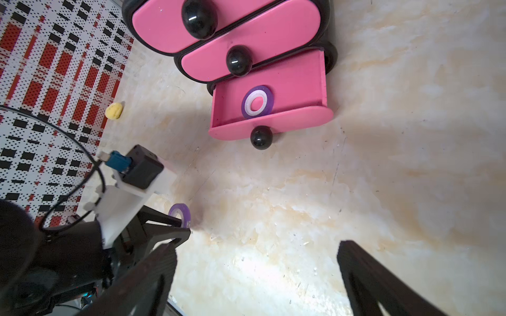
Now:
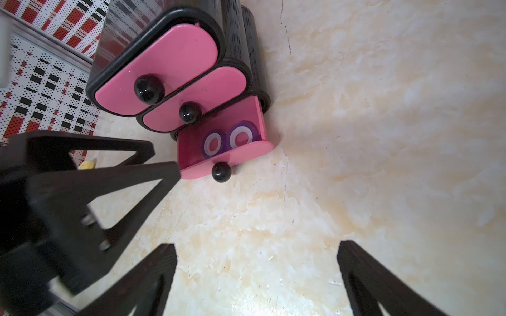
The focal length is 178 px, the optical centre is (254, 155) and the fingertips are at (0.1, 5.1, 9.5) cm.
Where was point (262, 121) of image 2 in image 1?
[325, 83]
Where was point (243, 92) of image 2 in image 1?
[310, 42]
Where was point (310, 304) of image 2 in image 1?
[346, 302]
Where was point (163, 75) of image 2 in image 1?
[219, 0]
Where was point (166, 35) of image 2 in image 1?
out of view
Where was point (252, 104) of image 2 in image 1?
[315, 61]
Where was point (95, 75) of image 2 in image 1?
out of view
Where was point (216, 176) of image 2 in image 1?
[255, 141]
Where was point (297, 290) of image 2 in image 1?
[333, 285]
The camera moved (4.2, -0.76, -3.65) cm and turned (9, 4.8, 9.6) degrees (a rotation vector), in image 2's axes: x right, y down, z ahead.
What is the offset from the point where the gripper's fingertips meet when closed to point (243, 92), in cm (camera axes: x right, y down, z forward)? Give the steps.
Match in image 1: (310, 42)
Lens distortion: small
With the camera's turn undone = (310, 42) rotated by (-9, -4.8, -9.6) degrees = (275, 74)
Shift in x = 275 - 243 = 32 px
Pixels from centre = 275 - 254 = 21 px
Depth = (focal length * move right - pixels from centre * move ahead) / shift = (178 * 4.2 - 21 * (-3.65)) / 32 = (747.6 - (-76.65)) / 32 = 824.25 / 32 = 25.8 cm
Right of the camera ~ -1.6 cm
Down from the camera ~ -8.5 cm
Offset = (right, down, depth) - fingertips = (-1.6, -8.5, 25.8) - (0.1, 5.1, 9.5) = (-1.7, -13.6, 16.3) cm
Between the fingers? no
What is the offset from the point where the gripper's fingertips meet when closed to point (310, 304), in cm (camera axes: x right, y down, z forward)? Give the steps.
Match in image 1: (346, 302)
Lens distortion: small
With the camera's turn undone = (346, 302) rotated by (-9, -4.8, -9.6) degrees = (367, 328)
Shift in x = 367 - 310 = 57 px
Pixels from centre = 367 - 254 = 113 px
Depth = (focal length * move right - pixels from centre * move ahead) / shift = (178 * 4.2 - 113 * (-3.65)) / 57 = (747.6 - (-412.45)) / 57 = 1160.05 / 57 = 20.4 cm
Right of the camera ~ 6.4 cm
Down from the camera ~ 16.0 cm
Offset = (right, down, depth) - fingertips = (6.4, 16.0, 20.4) - (0.1, 5.1, 9.5) = (6.3, 10.9, 10.9) cm
Between the fingers? no
